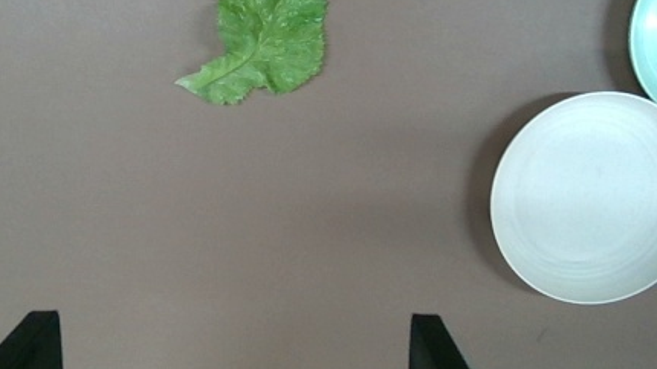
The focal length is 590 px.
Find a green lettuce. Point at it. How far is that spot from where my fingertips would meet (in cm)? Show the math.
Where the fingertips would meet: at (235, 347), depth ≈ 16.4 cm
Green lettuce: at (269, 11), depth ≈ 59.2 cm
Forward = object depth - fingertip depth = 59.2 - 16.4 = 42.8 cm
Right of the fingertips ≈ 0.8 cm
Down from the fingertips ≈ -17.5 cm
Total distance = √(forward² + right² + down²) = √(42.8² + 0.8² + (-17.5)²) = 46.2 cm
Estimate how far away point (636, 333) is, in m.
0.65
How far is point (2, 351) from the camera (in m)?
0.13
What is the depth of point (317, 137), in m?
0.62
